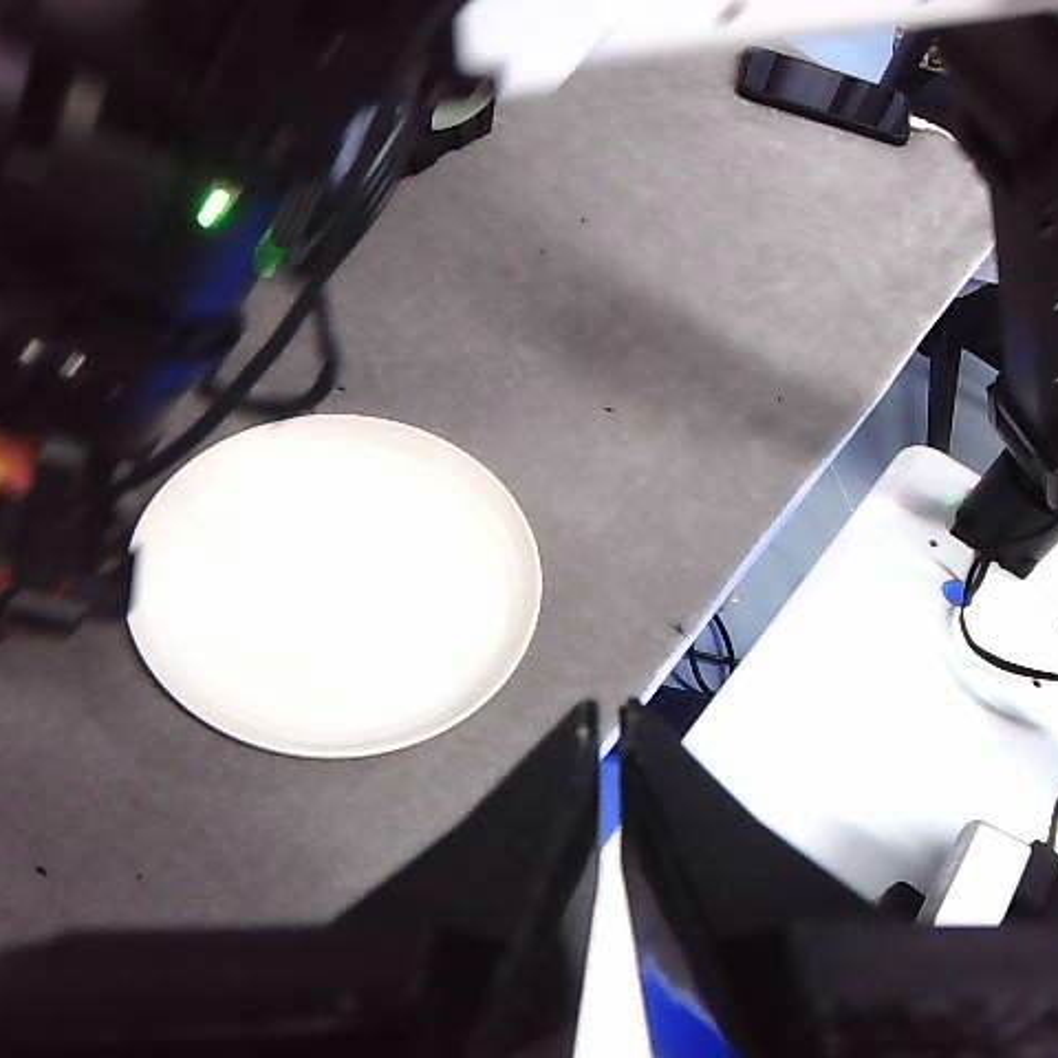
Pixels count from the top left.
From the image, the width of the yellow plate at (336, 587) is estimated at 0.198 meters.
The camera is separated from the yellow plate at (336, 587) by 0.512 meters.
